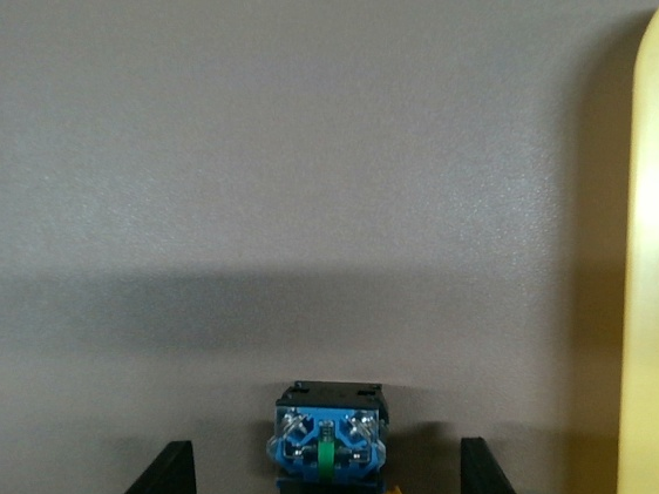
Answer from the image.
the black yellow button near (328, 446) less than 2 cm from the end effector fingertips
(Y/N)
N

